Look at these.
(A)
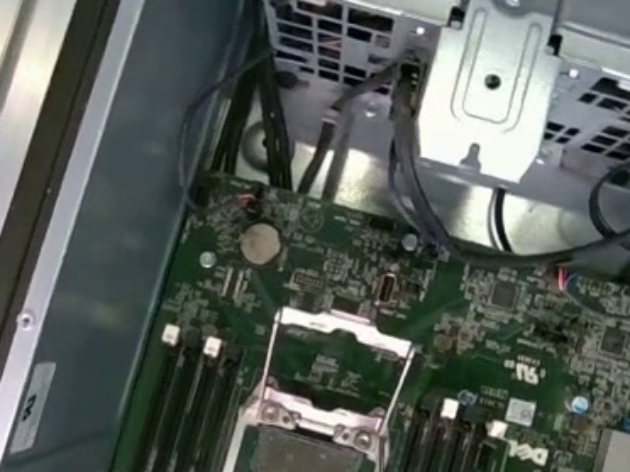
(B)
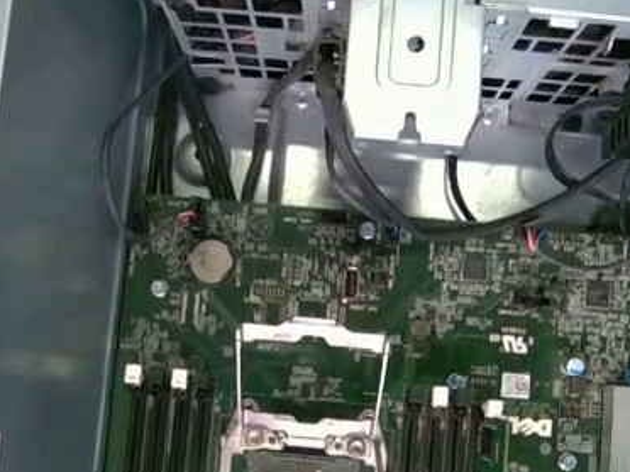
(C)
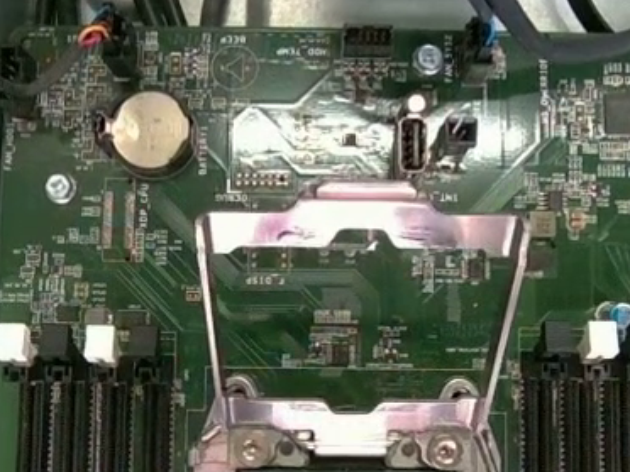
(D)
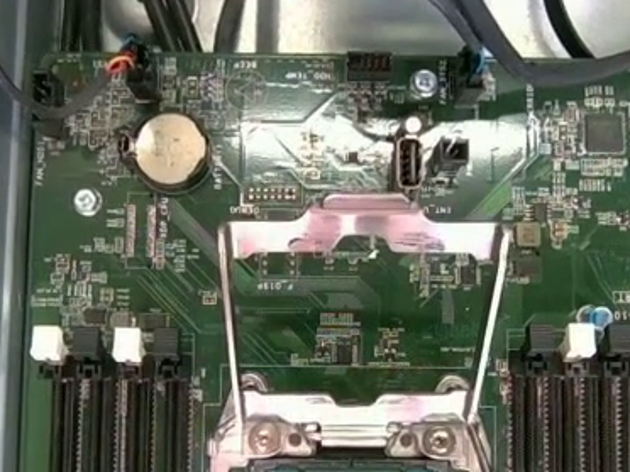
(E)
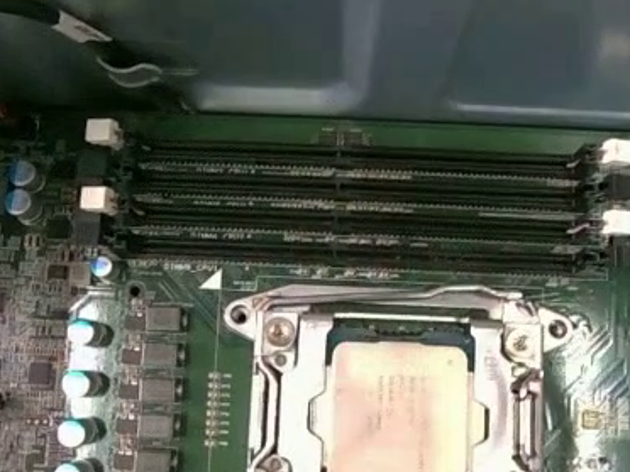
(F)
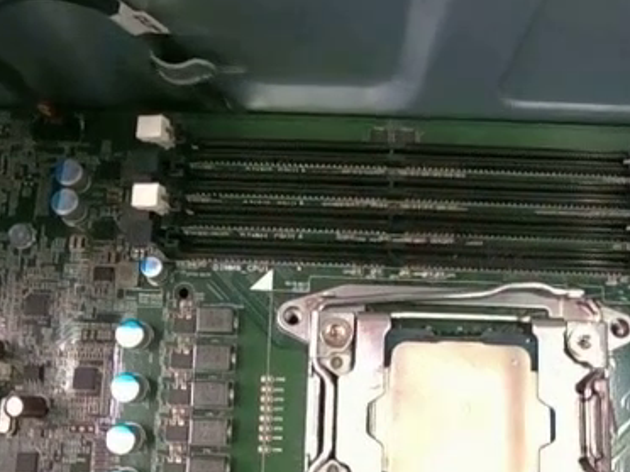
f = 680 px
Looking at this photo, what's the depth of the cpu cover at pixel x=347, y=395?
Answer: approx. 18.1 centimetres
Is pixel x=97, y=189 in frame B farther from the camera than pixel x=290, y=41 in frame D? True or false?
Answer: true
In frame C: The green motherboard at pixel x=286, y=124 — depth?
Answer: approx. 17.8 centimetres
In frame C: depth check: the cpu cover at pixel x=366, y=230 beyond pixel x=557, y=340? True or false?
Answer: true
